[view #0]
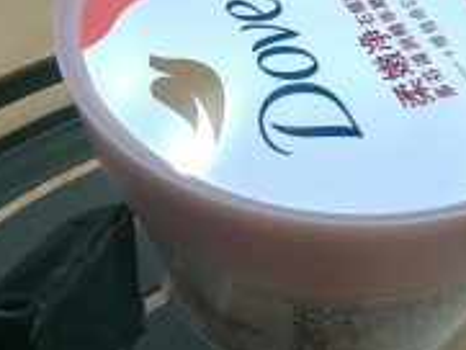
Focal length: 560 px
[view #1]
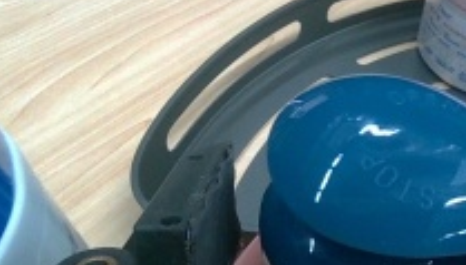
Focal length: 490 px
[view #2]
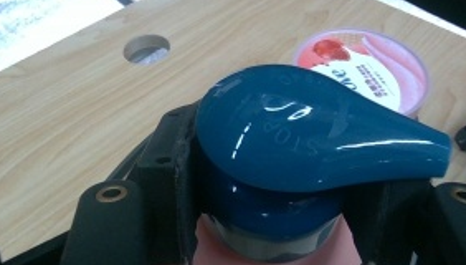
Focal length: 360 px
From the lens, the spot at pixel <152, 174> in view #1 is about 221 millimetres away.
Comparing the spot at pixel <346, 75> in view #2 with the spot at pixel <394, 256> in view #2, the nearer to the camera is the spot at pixel <394, 256> in view #2.
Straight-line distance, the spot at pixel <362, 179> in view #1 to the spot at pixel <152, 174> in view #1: 167 millimetres.
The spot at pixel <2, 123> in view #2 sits 325 millimetres from the camera.
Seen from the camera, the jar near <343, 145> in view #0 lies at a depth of 68 millimetres.
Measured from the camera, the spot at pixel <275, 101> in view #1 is 279 millimetres away.
